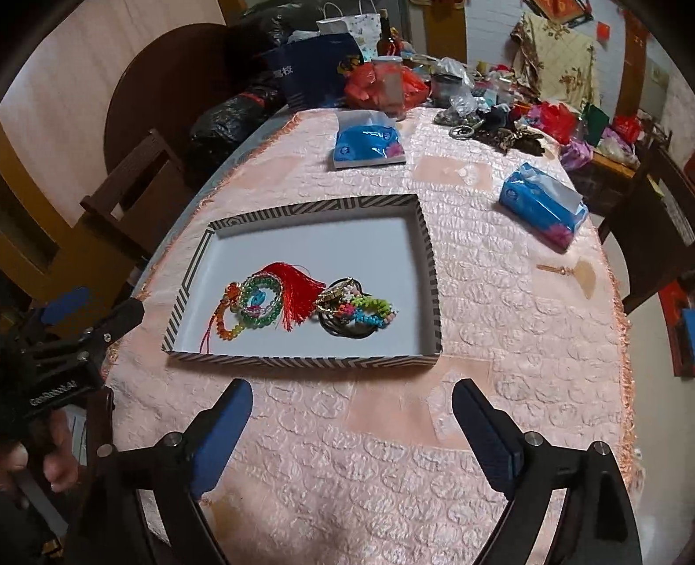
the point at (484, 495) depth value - 0.169 meters.
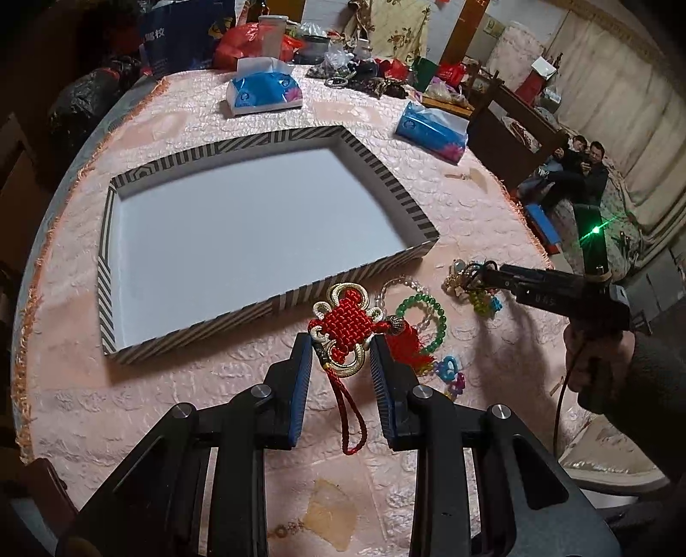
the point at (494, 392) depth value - 0.227 meters.
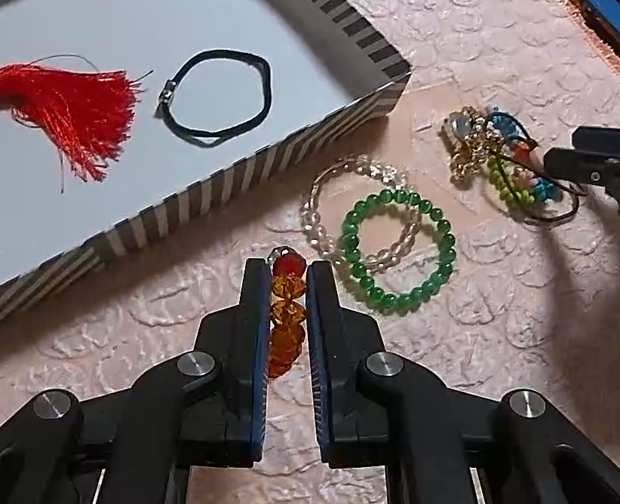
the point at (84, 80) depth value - 0.227 meters.
